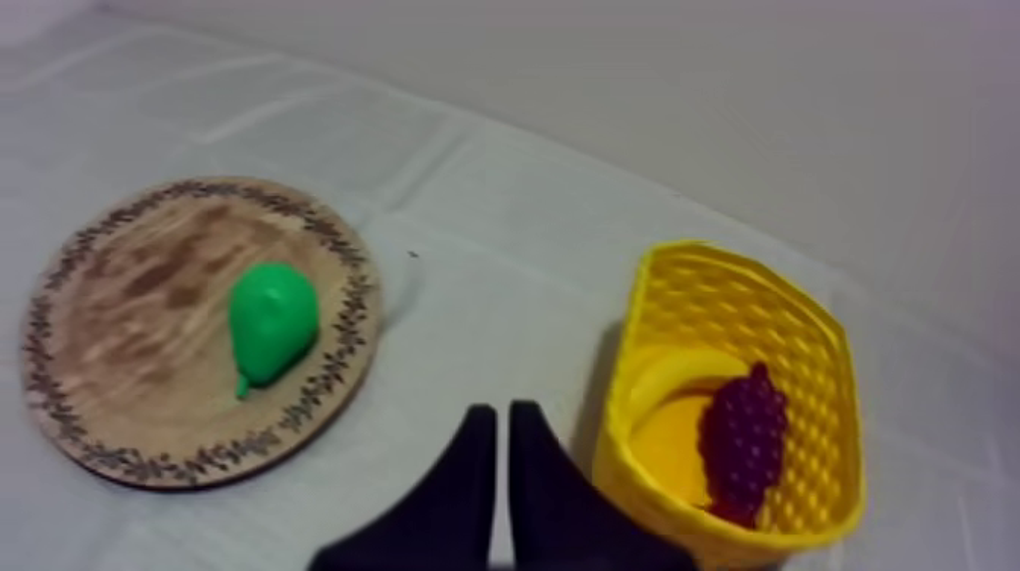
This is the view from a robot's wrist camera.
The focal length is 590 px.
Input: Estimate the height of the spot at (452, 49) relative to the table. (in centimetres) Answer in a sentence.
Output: Its height is 6.1 centimetres.
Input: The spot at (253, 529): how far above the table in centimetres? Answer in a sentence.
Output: It's 0.0 centimetres up.
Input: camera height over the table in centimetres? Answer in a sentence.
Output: It's 35.5 centimetres up.
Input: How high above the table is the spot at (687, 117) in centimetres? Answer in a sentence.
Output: It's 8.3 centimetres up.
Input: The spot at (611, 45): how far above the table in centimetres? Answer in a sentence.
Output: It's 12.5 centimetres up.
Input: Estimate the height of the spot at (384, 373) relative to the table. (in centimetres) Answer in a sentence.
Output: Its height is 0.0 centimetres.
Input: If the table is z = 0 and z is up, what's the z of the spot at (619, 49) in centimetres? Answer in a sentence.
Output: Its height is 12.5 centimetres.
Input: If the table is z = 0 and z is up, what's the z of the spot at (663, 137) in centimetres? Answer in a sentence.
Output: It's 5.1 centimetres up.
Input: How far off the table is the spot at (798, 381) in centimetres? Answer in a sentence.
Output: It's 4.3 centimetres up.
